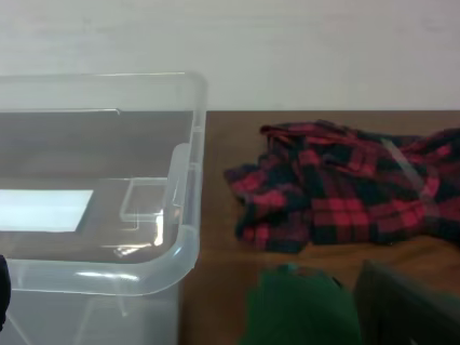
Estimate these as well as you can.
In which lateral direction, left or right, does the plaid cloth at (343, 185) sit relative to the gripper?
right
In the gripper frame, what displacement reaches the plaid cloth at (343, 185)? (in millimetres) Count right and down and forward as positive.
(157, 95, 228)
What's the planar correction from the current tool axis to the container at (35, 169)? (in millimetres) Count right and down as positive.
(-184, 122)
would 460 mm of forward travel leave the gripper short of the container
No.
